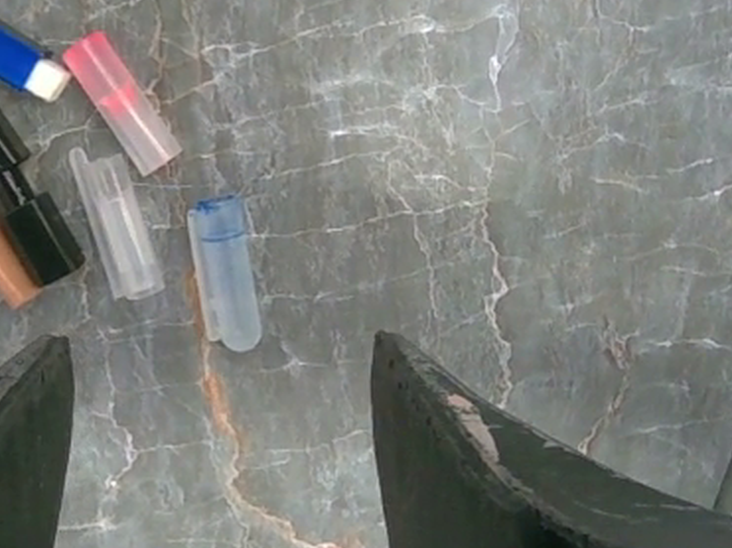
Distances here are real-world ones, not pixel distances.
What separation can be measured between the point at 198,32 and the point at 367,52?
45 millimetres

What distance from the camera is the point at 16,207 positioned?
0.711 ft

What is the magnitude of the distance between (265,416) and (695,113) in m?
0.145

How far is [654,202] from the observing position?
0.248 m

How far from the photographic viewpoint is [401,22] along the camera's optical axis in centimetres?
22.7

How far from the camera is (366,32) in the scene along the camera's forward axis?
0.227m

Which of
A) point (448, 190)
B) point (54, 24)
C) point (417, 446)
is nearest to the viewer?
point (417, 446)

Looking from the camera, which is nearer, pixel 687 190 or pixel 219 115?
pixel 219 115

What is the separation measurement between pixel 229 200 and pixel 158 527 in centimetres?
10.7

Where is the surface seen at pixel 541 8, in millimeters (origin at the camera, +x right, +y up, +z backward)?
(45, 70, -231)

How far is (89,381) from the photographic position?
243 mm

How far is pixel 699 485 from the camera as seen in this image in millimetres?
274

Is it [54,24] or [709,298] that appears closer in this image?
[54,24]

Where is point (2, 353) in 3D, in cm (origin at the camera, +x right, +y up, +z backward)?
(-10.7, -2.4, -23.8)

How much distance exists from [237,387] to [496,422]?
154 millimetres

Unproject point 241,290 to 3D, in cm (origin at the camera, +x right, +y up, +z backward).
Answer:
(-3.5, -0.5, -23.3)

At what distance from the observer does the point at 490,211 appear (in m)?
0.244

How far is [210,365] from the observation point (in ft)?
0.808

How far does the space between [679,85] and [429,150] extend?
0.068 meters

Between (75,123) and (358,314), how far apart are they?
96mm

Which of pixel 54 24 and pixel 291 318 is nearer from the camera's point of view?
pixel 54 24

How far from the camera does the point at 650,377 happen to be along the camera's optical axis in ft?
0.861

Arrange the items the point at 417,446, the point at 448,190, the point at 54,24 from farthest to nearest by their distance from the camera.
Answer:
the point at 448,190 > the point at 54,24 > the point at 417,446
